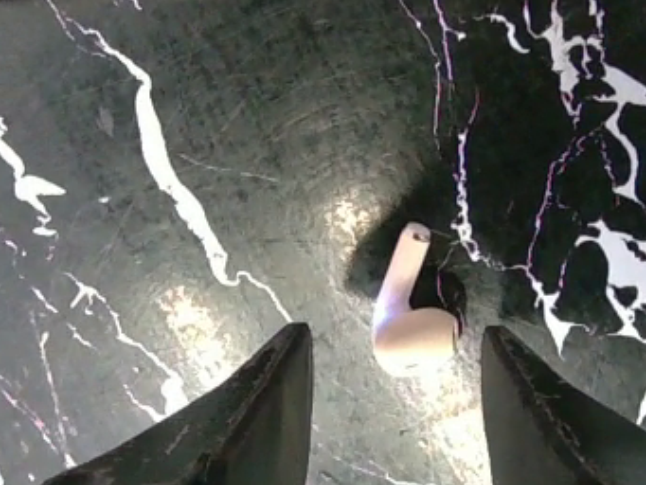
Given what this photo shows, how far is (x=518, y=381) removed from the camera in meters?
0.106

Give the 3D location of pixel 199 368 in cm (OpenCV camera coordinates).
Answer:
(-3.0, 3.1, 18.8)

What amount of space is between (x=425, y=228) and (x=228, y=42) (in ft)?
0.184

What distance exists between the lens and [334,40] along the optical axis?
5.83 inches

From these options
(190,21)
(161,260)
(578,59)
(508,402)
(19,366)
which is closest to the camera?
(508,402)

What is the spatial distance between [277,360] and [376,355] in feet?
0.134

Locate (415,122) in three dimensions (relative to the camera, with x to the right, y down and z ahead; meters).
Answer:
(0.019, -0.024, 0.148)

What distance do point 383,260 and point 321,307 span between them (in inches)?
0.78

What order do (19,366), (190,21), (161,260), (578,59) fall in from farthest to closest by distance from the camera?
(19,366) > (161,260) > (190,21) > (578,59)

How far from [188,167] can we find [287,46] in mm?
37

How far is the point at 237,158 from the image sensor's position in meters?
0.164

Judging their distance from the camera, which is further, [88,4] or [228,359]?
[228,359]

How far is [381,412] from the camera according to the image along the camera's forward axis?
0.573 ft

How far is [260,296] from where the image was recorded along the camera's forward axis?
17.5 cm

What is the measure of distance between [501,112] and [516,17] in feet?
0.059

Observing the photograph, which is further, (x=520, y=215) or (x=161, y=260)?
(x=161, y=260)

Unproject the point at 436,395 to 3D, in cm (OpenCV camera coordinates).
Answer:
(2.6, 3.5, 16.8)

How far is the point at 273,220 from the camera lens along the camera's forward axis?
0.547 ft

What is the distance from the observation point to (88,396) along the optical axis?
0.670 ft

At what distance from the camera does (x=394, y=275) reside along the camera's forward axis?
0.158 metres

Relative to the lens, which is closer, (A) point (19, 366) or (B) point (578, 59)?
(B) point (578, 59)

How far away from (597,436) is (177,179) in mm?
115

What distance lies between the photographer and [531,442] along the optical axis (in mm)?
88
